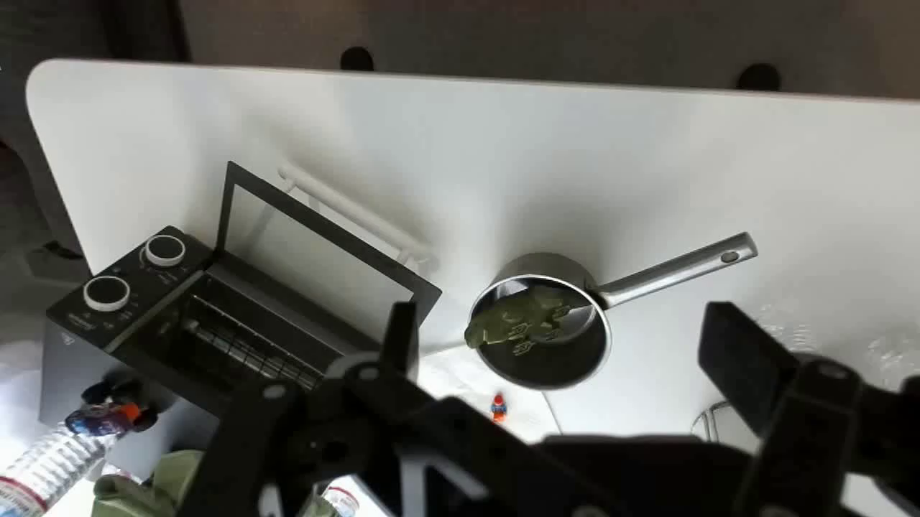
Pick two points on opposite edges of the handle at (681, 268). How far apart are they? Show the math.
Actual span ≈ 14.8 cm
Edges: (601, 299), (753, 242)
Span in pixels = √((753 − 601)² + (299 − 242)²) = 162 px
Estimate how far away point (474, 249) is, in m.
0.634
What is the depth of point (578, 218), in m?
0.581
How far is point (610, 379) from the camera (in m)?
0.673
